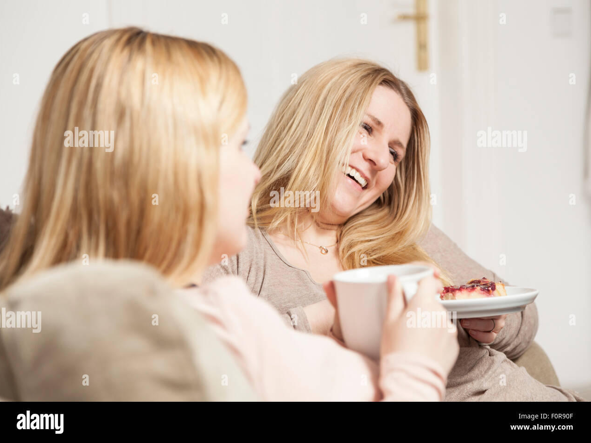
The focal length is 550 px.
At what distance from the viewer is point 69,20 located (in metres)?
1.85

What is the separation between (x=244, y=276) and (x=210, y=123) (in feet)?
2.13

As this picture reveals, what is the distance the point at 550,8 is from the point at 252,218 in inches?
73.6

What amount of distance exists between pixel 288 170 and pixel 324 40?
3.90 ft

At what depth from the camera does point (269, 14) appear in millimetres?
2219

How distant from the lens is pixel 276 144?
1423 millimetres

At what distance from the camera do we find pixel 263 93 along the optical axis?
2223 millimetres

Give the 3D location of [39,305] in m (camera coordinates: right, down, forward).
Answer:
(-0.21, 0.07, 0.46)

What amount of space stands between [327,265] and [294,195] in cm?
19

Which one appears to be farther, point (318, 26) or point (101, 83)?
point (318, 26)

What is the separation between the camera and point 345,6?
2397 mm

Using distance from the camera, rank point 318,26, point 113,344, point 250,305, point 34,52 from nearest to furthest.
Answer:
point 113,344, point 250,305, point 34,52, point 318,26

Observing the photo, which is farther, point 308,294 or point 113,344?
point 308,294

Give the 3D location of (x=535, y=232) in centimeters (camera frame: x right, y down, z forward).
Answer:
(110, 5, 255)

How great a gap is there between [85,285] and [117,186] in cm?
15

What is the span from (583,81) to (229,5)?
5.23 ft

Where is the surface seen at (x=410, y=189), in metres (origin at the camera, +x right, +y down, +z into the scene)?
(0.32, -0.09, 1.56)

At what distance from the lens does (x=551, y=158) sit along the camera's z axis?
2.50m

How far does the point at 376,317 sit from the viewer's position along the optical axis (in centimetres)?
67

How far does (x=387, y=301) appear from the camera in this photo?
66cm

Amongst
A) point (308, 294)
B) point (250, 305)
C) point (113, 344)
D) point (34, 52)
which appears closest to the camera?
point (113, 344)

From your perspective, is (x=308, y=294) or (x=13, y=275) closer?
(x=13, y=275)

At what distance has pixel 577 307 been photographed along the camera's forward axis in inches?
102
